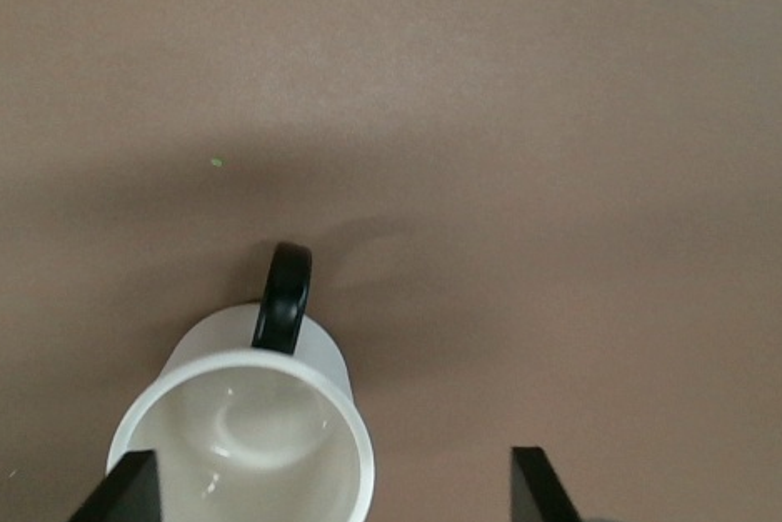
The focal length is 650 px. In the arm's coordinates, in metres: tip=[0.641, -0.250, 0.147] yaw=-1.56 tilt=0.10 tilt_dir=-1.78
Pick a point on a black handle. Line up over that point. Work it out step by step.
Black handle: at (285, 289)
Going straight down, the gripper lands at: (321, 308)
Gap right in the picture ≈ -0.015 m
Gap up in the picture ≈ 0.022 m
Picture right, in the arm's axes = (cos(yaw), sin(yaw)) = (cos(-1.56), sin(-1.56)) = (0.011, -1.000)
Picture up, in the arm's axes = (-sin(yaw), cos(yaw)) = (1.000, 0.011)
Move = gap right * picture right + gap up * picture up = -0.015 * (0.011, -1.000) + 0.022 * (1.000, 0.011) = (0.022, 0.015) m
Target = tip + move = (0.641, -0.250) + (0.022, 0.015) = (0.663, -0.235) m
Length of the move = sqrt(0.022^2 + 0.015^2) = 0.027 m
Lined up to begin with (within 0.02 m)? 0.027 >= 0.02, so no
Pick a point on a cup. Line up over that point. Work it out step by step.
Cup: at (249, 419)
Going straight down, the gripper lands at: (321, 308)
Gap right in the picture ≈ -0.038 m
Gap up in the picture ≈ -0.056 m
Picture right, in the arm's axes = (cos(yaw), sin(yaw)) = (cos(-1.56), sin(-1.56)) = (0.011, -1.000)
Picture up, in the arm's axes = (-sin(yaw), cos(yaw)) = (1.000, 0.011)
Move = gap right * picture right + gap up * picture up = -0.038 * (0.011, -1.000) + (-0.056) * (1.000, 0.011) = (-0.056, 0.037) m
Target = tip + move = (0.641, -0.250) + (-0.056, 0.037) = (0.585, -0.213) m
Length of the move = sqrt((-0.056)^2 + 0.037^2) = 0.067 m
Lined up to begin with (within 0.02 m)? 0.067 >= 0.02, so no
